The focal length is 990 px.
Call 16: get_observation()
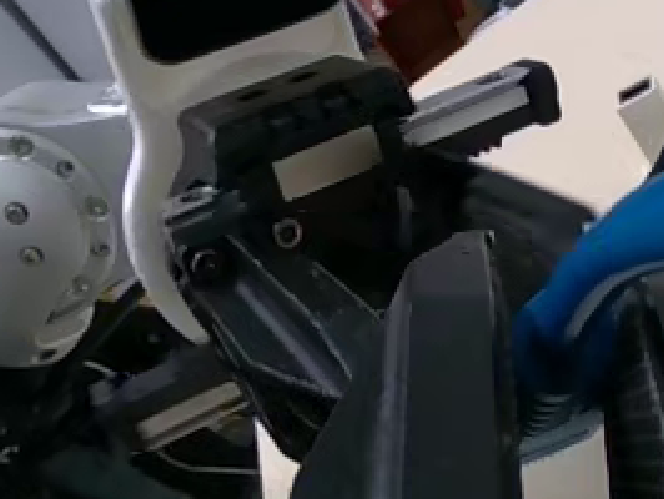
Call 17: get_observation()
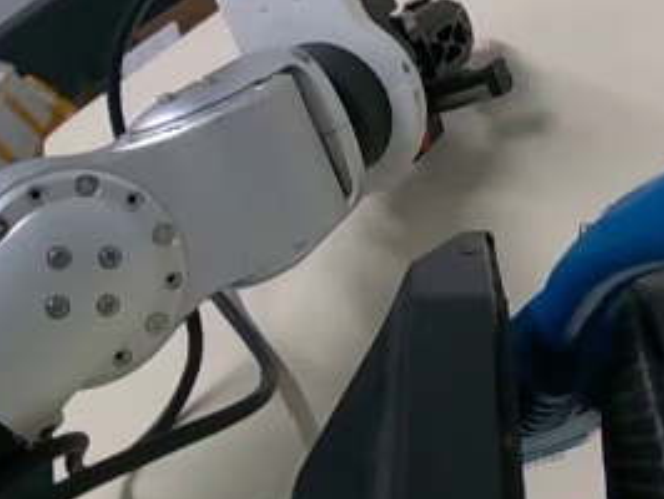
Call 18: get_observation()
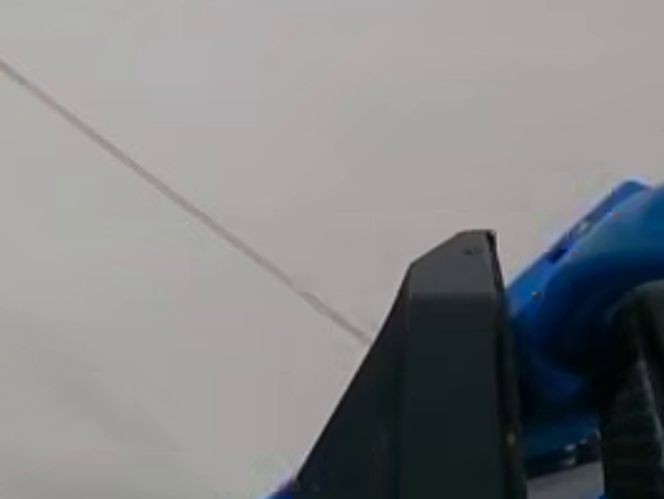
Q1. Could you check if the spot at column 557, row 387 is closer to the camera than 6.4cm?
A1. No.

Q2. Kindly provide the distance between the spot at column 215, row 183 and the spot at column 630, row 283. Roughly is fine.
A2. 38cm.

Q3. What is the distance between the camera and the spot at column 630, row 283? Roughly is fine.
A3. 7cm.

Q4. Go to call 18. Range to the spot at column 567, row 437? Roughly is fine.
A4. 9cm.

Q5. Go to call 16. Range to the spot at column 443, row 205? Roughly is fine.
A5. 17cm.

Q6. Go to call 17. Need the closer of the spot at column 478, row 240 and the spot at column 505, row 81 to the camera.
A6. The spot at column 478, row 240.

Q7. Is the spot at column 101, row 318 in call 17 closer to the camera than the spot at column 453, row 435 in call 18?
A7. No.

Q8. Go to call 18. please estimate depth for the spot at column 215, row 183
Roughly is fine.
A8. 44cm.

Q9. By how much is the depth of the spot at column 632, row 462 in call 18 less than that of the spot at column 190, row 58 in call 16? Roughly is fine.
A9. 9cm.

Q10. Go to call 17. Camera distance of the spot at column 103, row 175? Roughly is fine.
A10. 25cm.

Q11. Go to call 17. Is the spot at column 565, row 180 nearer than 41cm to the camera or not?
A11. Yes.

